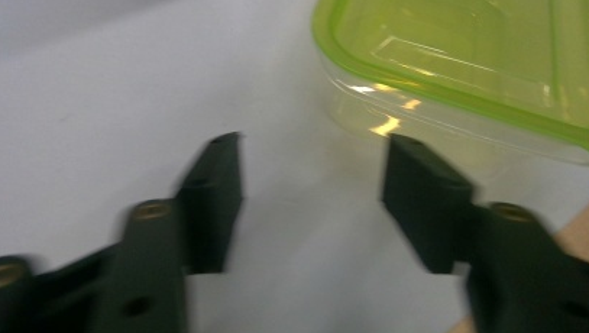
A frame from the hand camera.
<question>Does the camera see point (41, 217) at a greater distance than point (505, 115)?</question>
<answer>Nope</answer>
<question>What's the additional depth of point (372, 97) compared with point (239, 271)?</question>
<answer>Around 38 mm</answer>
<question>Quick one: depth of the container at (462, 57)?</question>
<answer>Around 174 mm</answer>
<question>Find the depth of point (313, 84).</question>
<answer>Around 156 mm</answer>
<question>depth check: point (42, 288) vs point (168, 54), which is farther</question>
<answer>Point (168, 54)</answer>
